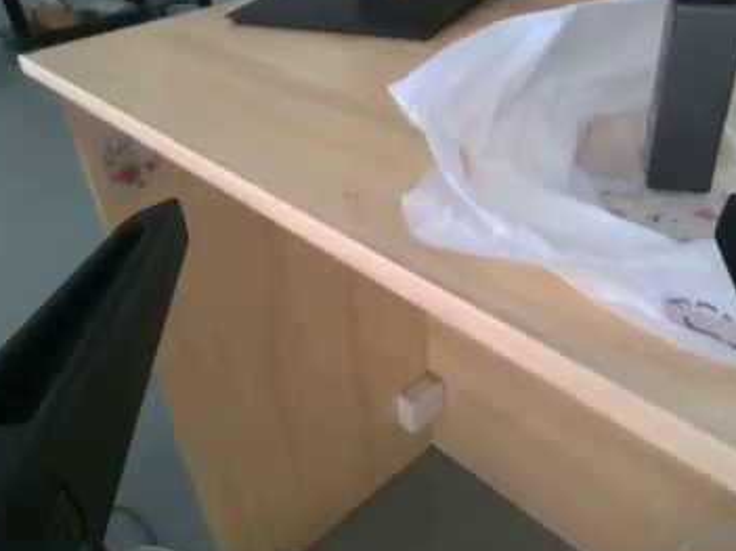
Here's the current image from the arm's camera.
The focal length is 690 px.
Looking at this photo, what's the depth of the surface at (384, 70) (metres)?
0.559 metres
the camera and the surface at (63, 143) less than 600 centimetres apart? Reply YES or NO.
YES
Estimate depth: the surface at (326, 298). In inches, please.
40.6 inches
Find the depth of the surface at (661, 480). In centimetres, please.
95.3 centimetres
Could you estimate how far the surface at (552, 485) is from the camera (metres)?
1.157 metres
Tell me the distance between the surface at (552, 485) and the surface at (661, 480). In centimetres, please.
23.7 centimetres
